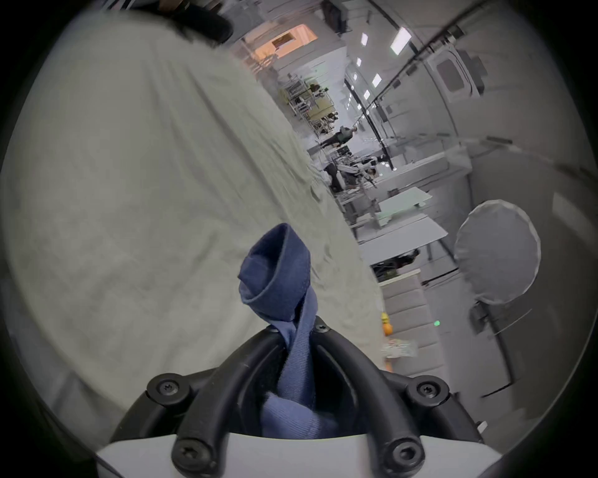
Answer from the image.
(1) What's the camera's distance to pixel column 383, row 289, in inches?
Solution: 53.6 in.
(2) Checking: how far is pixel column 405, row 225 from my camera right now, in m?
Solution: Its depth is about 3.452 m.
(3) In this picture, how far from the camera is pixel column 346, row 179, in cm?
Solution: Somewhere near 416.9 cm.
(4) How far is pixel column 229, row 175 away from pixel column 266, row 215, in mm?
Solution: Close to 125 mm.
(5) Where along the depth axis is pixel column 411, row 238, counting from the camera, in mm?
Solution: Around 2930 mm.
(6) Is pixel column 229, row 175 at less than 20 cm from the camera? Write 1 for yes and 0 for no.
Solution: 0
